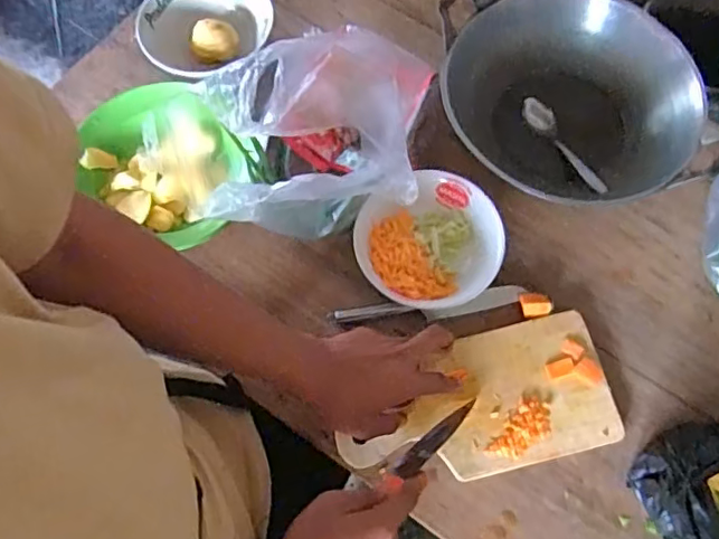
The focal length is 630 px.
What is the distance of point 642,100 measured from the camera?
0.70m

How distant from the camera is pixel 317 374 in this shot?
0.55 metres

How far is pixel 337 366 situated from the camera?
559mm

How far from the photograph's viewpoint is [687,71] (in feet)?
2.11

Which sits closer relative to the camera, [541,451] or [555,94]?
[541,451]

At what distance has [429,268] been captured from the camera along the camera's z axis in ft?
2.24

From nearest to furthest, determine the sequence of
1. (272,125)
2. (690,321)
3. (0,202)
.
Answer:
(0,202)
(272,125)
(690,321)

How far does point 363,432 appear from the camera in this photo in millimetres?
576

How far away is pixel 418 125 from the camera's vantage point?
28.93 inches

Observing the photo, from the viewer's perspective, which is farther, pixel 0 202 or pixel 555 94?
pixel 555 94

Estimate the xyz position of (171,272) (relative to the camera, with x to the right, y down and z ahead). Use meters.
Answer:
(-0.136, 0.002, 0.466)

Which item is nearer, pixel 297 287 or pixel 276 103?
pixel 276 103

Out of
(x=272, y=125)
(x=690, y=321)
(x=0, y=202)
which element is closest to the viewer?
(x=0, y=202)

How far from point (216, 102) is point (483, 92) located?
0.34 m

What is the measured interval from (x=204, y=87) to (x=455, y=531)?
50.1 cm

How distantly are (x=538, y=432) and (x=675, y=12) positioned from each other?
1.40 metres

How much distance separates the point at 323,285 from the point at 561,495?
0.34 metres

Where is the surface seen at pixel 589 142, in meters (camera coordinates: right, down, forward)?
(0.279, -0.154, 0.742)

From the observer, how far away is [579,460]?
62.8cm

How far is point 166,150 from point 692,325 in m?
0.64

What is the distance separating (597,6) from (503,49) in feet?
0.38

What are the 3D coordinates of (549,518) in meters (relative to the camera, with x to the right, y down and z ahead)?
(0.189, 0.247, 0.611)

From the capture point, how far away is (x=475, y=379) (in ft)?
2.13
